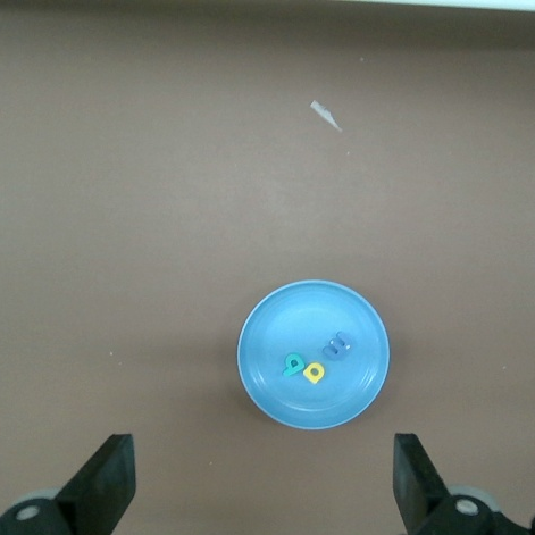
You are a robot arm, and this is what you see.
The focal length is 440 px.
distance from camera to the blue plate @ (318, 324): 59 centimeters
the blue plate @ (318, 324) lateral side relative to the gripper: right
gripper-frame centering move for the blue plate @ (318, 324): 4 centimeters to the right and 4 centimeters down
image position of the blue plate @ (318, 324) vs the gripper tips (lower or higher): higher
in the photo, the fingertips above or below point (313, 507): above
